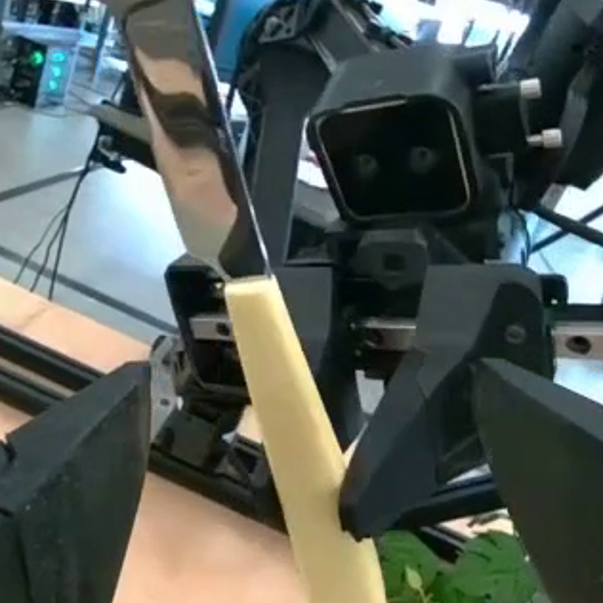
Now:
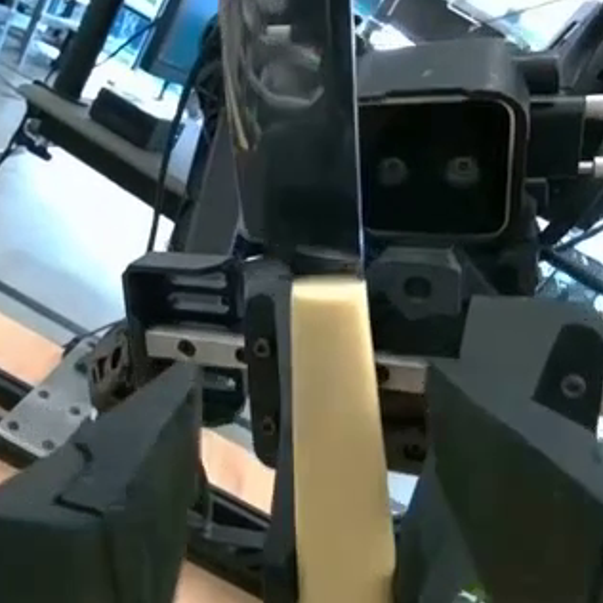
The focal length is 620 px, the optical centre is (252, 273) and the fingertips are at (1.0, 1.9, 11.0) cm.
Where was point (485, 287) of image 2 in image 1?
[455, 254]
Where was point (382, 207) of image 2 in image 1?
[362, 196]
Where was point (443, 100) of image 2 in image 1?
[388, 105]
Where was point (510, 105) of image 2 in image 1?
[443, 103]
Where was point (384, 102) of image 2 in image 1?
[342, 112]
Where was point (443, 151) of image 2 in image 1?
[404, 144]
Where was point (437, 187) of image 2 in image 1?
[405, 175]
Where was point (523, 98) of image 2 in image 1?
[458, 93]
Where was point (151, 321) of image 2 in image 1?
[194, 310]
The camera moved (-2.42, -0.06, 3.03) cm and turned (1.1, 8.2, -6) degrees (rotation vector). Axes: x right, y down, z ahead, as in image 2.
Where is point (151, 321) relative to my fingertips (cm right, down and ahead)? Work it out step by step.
Match in image 1: (194, 310)
Lens distortion: small
Without the rotation = (194, 310) rotated by (-1.1, -8.2, 6) degrees = (98, 312)
Parallax in x = 98 - 151 = -53 px
Pixels from centre = 98 - 252 = -154 px
Depth = (focal length * move right - pixels from centre * move ahead) / parallax = (620 * (-2.42) - (-154) * 3.03) / (-53) = (-1500.4 - (-466.62)) / (-53) = -1033.78 / (-53) = 19.5 cm
Right of the camera = (x - centre x) * depth / focal length = (151 - 252) * 19.5 / 620 = -3.2 cm
Down from the camera = (y - centre y) * depth / focal length = (321 - 273) * 19.5 / 620 = 1.5 cm
Offset = (right, down, depth) - fingertips = (-3.2, 1.5, 19.5) - (1.0, 1.9, 11.0) = (-4.2, -0.4, 8.5) cm
Between the fingers? no
